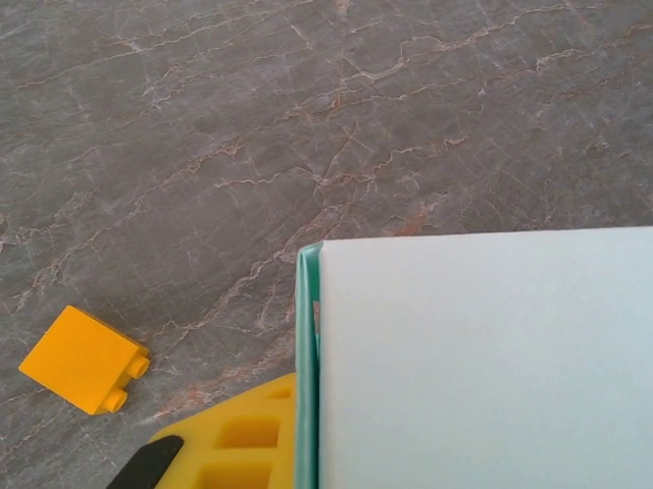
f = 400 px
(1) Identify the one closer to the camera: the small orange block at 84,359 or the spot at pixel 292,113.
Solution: The small orange block at 84,359.
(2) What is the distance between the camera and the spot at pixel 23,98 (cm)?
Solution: Approx. 22.6 cm.
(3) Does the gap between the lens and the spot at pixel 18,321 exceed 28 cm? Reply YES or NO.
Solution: NO.
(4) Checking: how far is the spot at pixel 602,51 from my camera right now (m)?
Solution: Approx. 0.276 m.
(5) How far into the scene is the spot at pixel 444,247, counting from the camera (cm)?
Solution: Approx. 5.7 cm.
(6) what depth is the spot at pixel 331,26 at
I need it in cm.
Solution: Approx. 26.2 cm.
